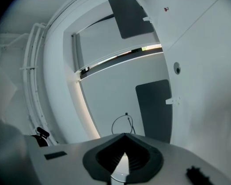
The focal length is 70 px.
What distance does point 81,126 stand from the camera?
2.654 ft

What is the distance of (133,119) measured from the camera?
0.69 m

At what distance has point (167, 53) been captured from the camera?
1.048 feet

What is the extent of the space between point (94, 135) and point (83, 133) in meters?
0.17

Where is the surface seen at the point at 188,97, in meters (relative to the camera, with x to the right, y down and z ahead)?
(0.339, 0.013, 0.200)

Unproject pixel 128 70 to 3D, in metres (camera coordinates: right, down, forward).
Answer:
(0.122, -0.220, 0.643)

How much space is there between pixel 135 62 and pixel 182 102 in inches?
20.57

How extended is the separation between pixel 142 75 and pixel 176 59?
1.161 ft

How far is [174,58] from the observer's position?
0.839 feet

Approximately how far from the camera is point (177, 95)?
0.30 m

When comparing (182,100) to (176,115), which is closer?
(182,100)

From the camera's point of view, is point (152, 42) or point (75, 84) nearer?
point (152, 42)

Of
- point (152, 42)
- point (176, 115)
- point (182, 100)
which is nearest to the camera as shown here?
point (182, 100)

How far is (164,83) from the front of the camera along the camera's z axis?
378 mm

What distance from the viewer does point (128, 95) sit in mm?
674

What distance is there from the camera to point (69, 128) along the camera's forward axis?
973 millimetres

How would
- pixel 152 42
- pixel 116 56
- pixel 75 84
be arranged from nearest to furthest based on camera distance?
pixel 152 42 < pixel 116 56 < pixel 75 84

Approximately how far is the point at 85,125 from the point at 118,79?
2.453ft

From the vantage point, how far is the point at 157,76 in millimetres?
547

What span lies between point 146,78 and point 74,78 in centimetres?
91.0

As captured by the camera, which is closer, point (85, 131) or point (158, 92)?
point (158, 92)

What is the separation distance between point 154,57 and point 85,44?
0.91 m

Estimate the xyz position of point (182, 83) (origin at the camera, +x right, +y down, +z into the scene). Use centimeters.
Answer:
(33.2, -5.7, 23.7)
